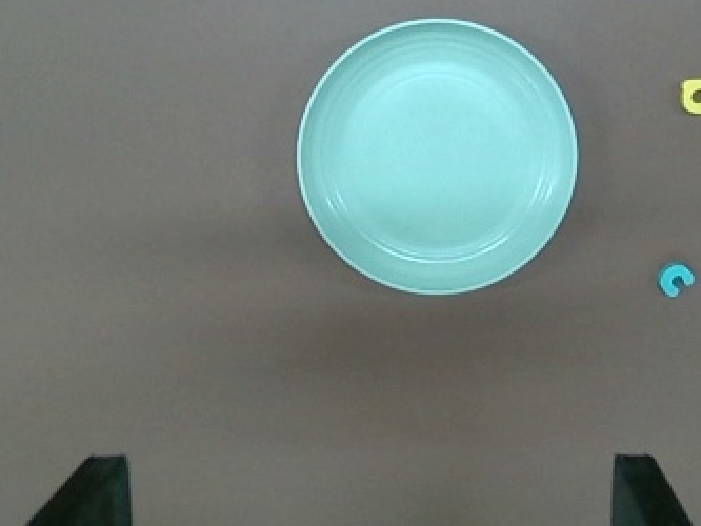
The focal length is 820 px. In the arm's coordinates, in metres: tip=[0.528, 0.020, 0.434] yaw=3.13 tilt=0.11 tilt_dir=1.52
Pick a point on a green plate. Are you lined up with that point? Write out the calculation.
Green plate: at (438, 156)
Where the gripper would land: (413, 133)
Gap right in the picture ≈ 0.018 m
Gap up in the picture ≈ -0.018 m
Picture right, in the arm's axes = (cos(yaw), sin(yaw)) = (cos(3.13), sin(3.13)) = (-1.000, 0.012)
Picture up, in the arm's axes = (-sin(yaw), cos(yaw)) = (-0.012, -1.000)
Move = gap right * picture right + gap up * picture up = 0.018 * (-1.000, 0.012) + (-0.018) * (-0.012, -1.000) = (-0.018, 0.018) m
Target = tip + move = (0.528, 0.020) + (-0.018, 0.018) = (0.510, 0.038) m
Distance to move = sqrt((-0.018)^2 + 0.018^2) = 0.025 m
Lined up (within 0.02 m)? 0.025 >= 0.02, so no
